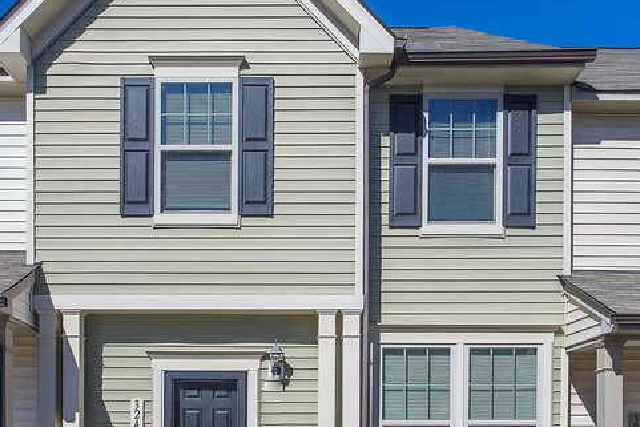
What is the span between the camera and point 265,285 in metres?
9.15

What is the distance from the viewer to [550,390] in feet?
30.8

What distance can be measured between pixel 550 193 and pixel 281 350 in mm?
3294

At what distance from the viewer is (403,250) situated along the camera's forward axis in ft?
30.9

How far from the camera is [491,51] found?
9.03 m

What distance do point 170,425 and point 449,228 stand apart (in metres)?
3.55

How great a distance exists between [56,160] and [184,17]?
77.8 inches

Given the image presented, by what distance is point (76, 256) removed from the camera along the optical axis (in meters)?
9.22

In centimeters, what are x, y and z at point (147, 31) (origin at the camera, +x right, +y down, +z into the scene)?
(-179, -189, 931)

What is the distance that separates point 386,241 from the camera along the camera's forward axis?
9404 millimetres

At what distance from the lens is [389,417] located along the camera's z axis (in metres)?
9.43

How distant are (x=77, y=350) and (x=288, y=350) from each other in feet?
7.03

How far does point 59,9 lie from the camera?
9.26 m

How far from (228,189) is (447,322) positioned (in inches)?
106

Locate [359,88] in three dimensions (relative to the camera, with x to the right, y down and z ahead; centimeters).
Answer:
(42, -130, 924)

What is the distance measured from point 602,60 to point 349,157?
157 inches

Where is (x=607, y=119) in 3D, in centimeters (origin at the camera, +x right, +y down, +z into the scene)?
(314, -103, 968)

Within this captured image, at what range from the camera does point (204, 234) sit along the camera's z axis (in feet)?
30.2
